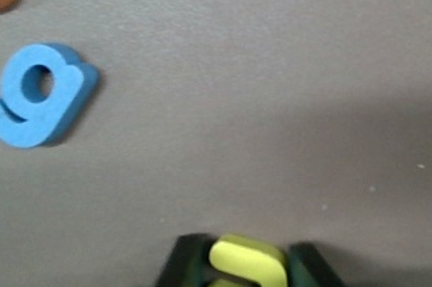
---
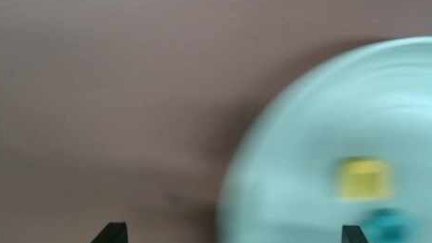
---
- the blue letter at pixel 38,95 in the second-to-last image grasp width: 0.026 m.
